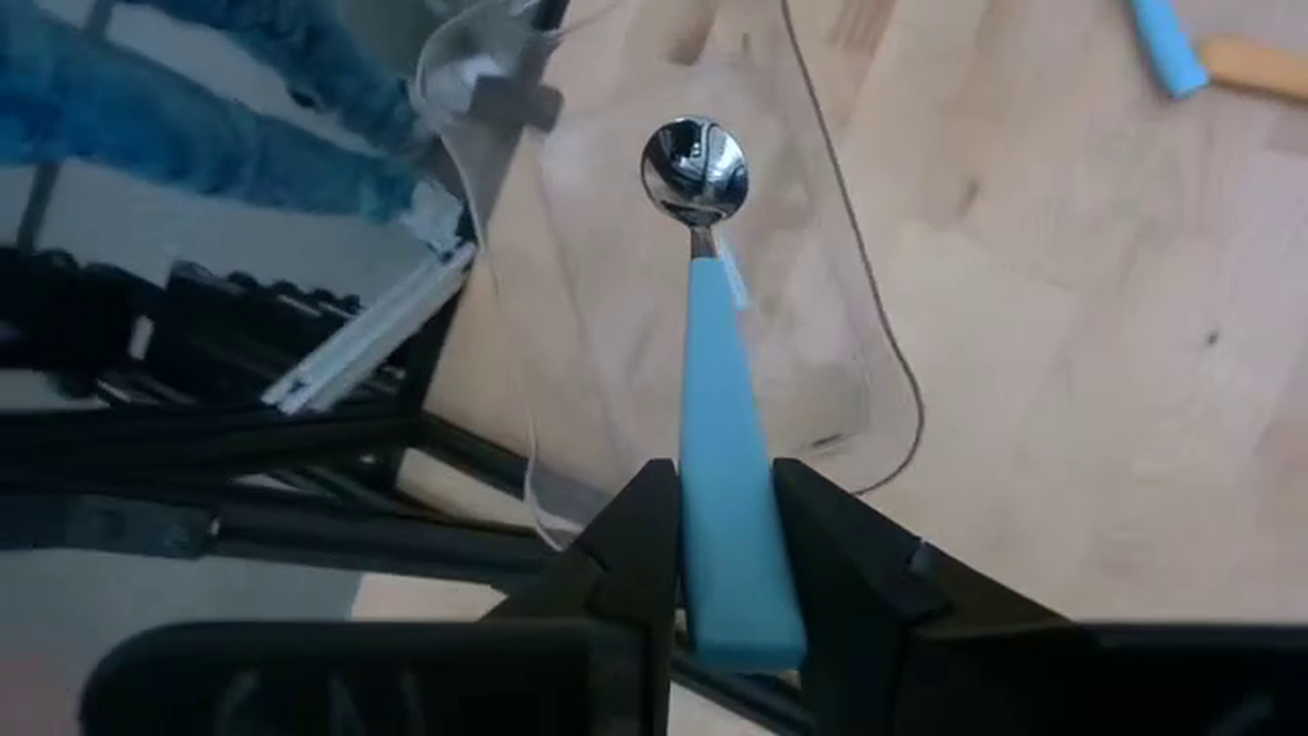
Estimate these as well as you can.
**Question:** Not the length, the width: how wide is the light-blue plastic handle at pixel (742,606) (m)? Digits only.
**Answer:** 0.013

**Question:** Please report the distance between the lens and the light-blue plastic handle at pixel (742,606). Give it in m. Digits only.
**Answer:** 0.080

